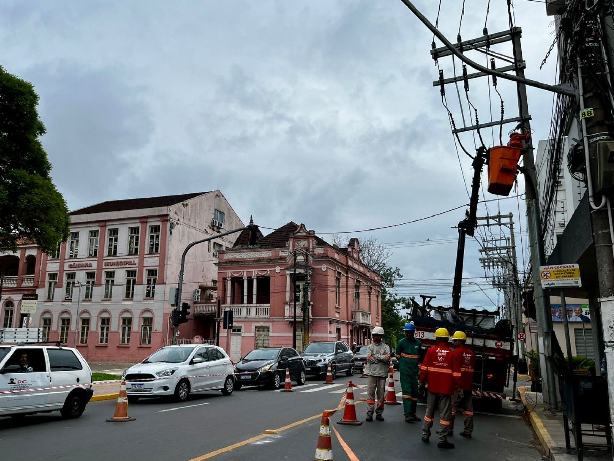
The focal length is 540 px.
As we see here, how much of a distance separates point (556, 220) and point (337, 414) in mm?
27942

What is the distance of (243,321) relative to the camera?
4127 centimetres

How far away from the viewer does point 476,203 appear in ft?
55.9

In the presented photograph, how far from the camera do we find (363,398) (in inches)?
630

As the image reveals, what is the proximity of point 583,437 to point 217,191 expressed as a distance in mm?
44134

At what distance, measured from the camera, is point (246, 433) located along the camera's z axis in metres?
9.19

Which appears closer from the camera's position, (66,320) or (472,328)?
(472,328)

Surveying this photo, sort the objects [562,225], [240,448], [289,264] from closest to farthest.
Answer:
[240,448] < [562,225] < [289,264]

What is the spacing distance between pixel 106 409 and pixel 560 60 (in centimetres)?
1236

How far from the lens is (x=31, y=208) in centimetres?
1893

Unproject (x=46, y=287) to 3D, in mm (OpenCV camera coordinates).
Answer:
(-22523, 4912, 46132)

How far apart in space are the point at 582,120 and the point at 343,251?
39.2 m

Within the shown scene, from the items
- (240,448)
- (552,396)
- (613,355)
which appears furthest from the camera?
(552,396)

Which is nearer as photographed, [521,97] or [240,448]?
[240,448]

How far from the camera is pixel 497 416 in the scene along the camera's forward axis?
13.0m

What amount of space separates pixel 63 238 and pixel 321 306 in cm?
2201

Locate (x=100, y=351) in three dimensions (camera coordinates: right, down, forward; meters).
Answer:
(-16.62, 9.70, 42.93)

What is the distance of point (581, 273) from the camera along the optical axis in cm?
1240

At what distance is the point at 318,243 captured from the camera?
41585 mm

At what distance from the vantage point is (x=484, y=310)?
16.7 meters

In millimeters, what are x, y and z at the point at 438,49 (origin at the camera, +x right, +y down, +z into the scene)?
(3479, -4795, 14550)

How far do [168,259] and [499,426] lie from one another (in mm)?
34851
